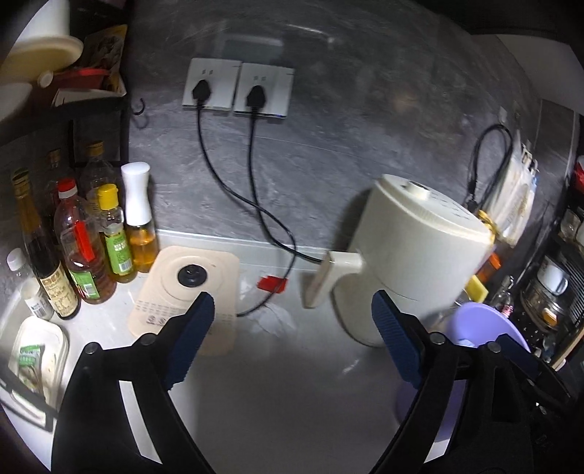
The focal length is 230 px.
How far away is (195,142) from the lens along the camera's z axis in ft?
1.118

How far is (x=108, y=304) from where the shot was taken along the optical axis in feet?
0.934

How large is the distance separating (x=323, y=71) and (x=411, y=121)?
0.197 metres

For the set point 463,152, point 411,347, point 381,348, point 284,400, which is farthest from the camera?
point 463,152

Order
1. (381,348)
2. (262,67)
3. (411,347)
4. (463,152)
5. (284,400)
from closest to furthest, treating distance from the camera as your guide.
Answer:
(411,347) → (284,400) → (262,67) → (381,348) → (463,152)

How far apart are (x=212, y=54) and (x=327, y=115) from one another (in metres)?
0.225

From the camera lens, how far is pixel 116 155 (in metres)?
0.292

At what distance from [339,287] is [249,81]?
0.394 m

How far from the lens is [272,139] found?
1.176 ft

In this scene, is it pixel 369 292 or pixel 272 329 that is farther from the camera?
pixel 272 329

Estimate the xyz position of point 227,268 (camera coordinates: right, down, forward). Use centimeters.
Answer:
(-12.1, 6.5, 41.0)

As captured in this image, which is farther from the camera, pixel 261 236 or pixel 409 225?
pixel 261 236

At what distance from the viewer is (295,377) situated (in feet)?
0.915

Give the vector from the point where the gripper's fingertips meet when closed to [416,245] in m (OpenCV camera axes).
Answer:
(0.155, -0.021, 0.118)

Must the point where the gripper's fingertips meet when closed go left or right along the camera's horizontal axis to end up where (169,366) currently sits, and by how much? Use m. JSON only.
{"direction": "left", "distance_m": 0.043}

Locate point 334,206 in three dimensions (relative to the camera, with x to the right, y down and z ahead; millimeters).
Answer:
(87, -55, 444)

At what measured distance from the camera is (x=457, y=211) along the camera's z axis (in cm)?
28.6

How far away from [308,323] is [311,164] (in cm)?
28.4

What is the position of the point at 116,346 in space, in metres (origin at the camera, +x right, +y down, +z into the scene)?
(-0.265, 0.170, 0.231)

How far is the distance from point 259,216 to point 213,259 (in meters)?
0.125

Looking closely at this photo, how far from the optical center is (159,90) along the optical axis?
0.276 m

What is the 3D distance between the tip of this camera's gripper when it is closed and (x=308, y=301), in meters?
0.272

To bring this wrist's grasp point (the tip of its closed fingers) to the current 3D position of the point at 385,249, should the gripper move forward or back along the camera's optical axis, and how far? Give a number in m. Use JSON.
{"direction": "forward", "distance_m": 0.161}

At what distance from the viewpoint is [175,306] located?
0.306 meters

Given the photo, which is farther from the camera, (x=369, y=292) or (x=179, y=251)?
(x=179, y=251)

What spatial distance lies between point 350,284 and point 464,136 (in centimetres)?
44.3

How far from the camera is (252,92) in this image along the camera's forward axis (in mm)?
297
